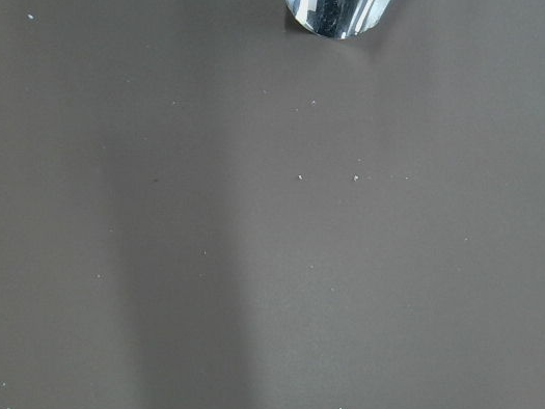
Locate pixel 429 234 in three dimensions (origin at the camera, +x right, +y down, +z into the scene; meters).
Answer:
(0.116, 0.022, 0.352)

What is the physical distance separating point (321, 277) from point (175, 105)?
0.17 m

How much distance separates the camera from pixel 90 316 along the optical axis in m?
0.38

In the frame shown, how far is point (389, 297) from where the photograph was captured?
0.36 metres

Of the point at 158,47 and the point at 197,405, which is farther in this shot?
the point at 197,405

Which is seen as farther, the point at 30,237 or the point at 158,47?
the point at 30,237

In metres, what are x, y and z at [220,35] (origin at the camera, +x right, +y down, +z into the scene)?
(-0.037, -0.121, 0.344)

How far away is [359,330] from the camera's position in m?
0.36

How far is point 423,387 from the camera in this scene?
0.37 metres

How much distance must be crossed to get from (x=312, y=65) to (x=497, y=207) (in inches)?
6.69

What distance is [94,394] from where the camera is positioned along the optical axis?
38.4 centimetres

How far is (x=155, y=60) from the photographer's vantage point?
34.9 centimetres

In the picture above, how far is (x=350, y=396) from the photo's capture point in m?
0.37

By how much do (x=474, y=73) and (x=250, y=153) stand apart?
0.560 ft

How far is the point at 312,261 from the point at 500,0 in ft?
0.75

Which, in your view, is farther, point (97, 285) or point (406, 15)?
point (97, 285)

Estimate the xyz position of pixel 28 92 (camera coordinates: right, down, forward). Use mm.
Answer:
(-179, -82, 357)

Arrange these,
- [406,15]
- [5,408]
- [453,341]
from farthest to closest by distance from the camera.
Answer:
[5,408]
[453,341]
[406,15]

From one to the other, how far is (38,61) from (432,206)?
0.31 m

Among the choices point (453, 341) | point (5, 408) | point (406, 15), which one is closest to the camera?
point (406, 15)

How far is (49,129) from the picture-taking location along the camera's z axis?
0.36 metres

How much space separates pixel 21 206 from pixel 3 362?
0.413 feet

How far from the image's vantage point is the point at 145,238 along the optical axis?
14.38 inches
